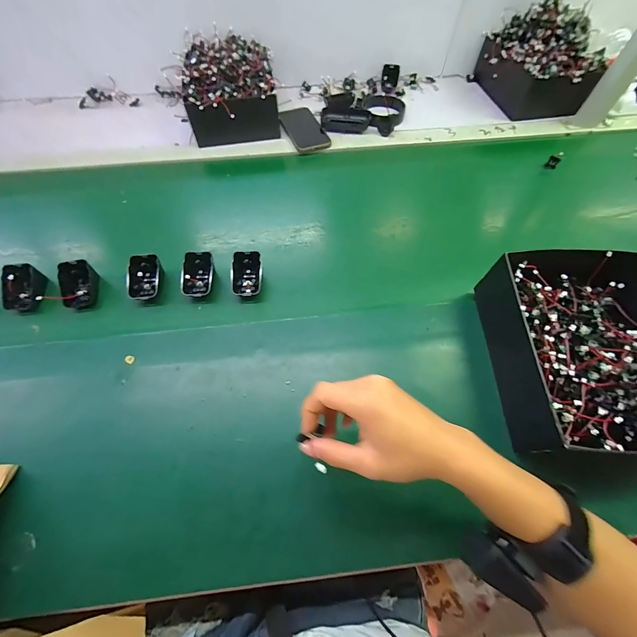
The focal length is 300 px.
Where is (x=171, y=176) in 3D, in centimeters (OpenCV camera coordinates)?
(-37.8, -36.4, 76.8)

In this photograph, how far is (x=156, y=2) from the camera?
0.963 meters

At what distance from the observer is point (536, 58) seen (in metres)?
0.634

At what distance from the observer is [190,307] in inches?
18.10

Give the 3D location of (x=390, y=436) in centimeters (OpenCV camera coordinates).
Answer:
(5.5, 9.1, 23.0)

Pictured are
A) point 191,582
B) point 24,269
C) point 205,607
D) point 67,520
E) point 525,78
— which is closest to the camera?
point 191,582

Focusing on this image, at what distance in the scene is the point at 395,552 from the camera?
32.1cm

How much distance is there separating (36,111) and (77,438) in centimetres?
82.8

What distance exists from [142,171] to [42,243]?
335 mm

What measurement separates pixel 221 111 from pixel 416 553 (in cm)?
73.9

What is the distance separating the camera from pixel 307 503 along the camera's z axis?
0.354 m

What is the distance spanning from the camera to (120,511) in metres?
0.339

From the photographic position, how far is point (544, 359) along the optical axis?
0.341 meters

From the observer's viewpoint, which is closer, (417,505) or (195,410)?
(417,505)

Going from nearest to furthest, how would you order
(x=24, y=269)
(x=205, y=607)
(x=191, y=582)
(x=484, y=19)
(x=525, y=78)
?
(x=191, y=582) → (x=205, y=607) → (x=24, y=269) → (x=525, y=78) → (x=484, y=19)

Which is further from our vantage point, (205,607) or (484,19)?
(484,19)

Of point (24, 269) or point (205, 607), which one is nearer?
point (205, 607)

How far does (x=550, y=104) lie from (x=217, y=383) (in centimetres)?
88.6

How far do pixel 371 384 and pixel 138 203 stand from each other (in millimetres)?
811

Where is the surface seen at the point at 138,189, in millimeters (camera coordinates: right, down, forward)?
(-452, -323, 750)

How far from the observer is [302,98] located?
73.8 centimetres

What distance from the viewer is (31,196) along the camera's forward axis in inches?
27.10

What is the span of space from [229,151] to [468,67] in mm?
673
